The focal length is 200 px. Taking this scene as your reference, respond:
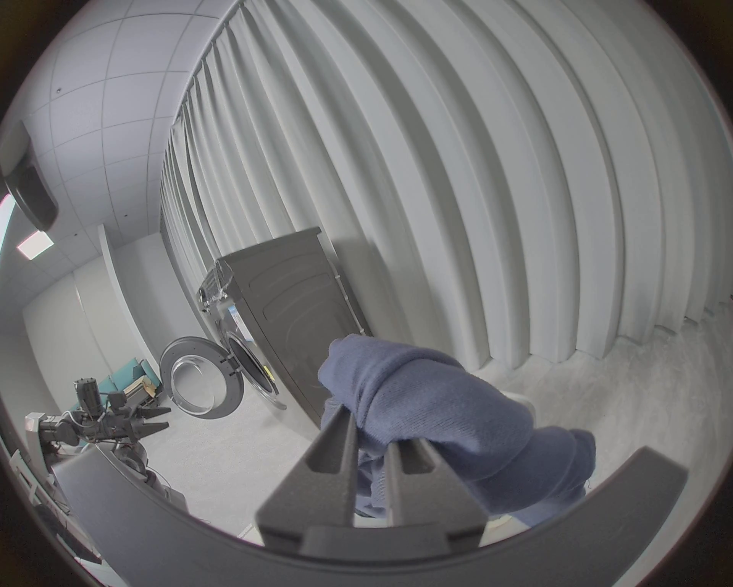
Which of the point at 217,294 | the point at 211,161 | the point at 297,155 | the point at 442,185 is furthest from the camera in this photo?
the point at 211,161

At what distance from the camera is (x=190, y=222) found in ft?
4.578

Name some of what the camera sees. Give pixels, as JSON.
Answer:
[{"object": "blue garment", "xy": [443, 421]}]

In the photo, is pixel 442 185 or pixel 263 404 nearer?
pixel 442 185

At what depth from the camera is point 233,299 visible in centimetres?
46.0

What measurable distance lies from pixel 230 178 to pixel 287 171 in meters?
0.673

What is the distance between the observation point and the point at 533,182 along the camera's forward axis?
450mm

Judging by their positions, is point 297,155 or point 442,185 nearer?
point 442,185

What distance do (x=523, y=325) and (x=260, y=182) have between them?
1495mm

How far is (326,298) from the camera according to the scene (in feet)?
2.367

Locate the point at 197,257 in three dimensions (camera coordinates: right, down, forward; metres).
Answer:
(-1.640, -0.345, 1.535)

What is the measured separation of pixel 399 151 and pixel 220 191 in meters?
1.327

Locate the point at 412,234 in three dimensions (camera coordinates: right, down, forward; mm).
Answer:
(185, -243, 791)

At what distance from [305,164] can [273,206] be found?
1.196ft

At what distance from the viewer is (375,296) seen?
3.119ft

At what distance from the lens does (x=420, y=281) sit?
0.837 metres

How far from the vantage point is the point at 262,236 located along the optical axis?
1.154 m

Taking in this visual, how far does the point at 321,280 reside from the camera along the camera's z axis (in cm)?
71.4
